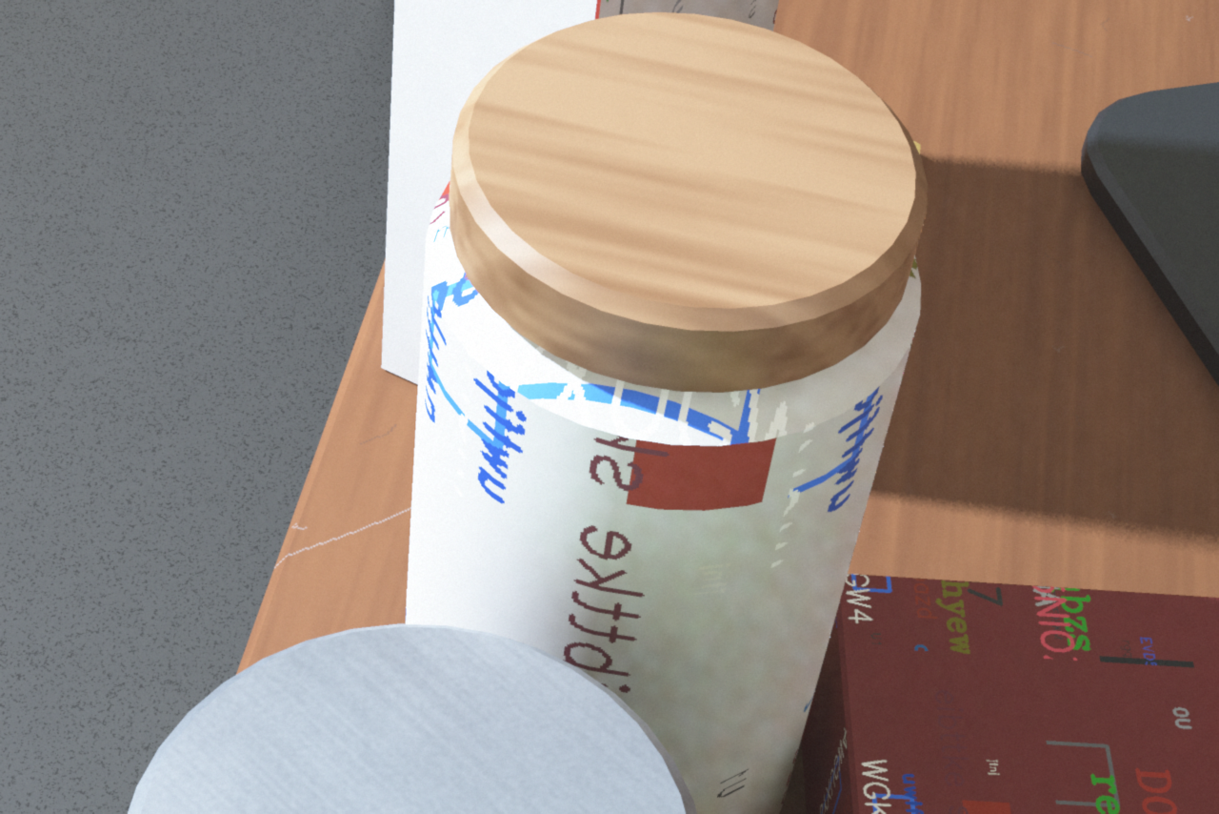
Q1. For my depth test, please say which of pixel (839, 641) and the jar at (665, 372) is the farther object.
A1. pixel (839, 641)

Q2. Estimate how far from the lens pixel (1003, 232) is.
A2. 51.0cm

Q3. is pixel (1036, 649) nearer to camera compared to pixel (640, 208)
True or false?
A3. false

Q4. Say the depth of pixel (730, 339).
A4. 27.8cm

